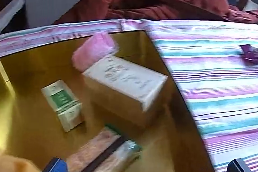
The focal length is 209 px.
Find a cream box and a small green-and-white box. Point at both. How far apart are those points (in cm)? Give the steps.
Cream box: pixel (127, 83), depth ≈ 24.5 cm
Small green-and-white box: pixel (64, 104), depth ≈ 24.6 cm
Gap across the image ≈ 8.4 cm
Depth gap = 24.6 - 24.5 = 0.1 cm
Distance = sqrt(gap across the image^2 + depth gap^2) = sqrt(8.4^2 + 0.1^2) = 8.4 cm
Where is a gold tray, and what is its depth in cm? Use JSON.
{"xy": [179, 102], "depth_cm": 23.8}
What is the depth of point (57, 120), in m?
0.269
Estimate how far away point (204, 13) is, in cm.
56.9
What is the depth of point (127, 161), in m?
0.212
